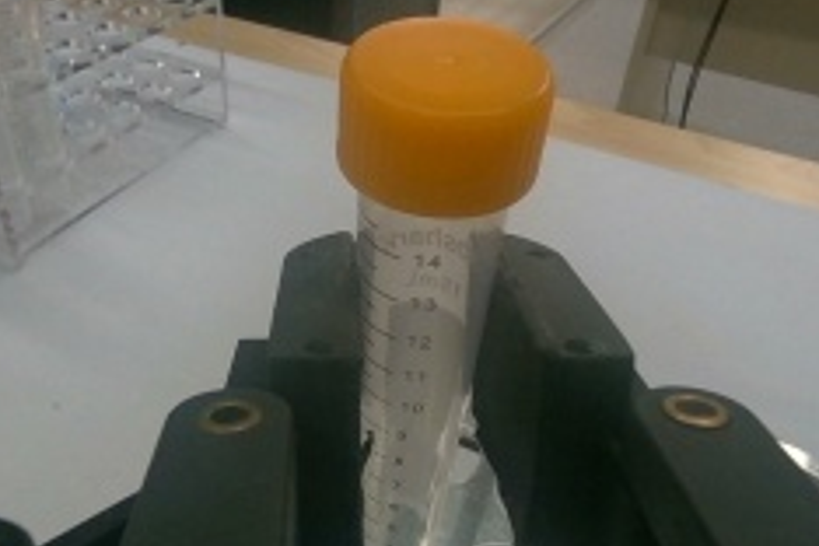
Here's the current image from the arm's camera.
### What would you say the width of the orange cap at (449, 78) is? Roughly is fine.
18 mm.

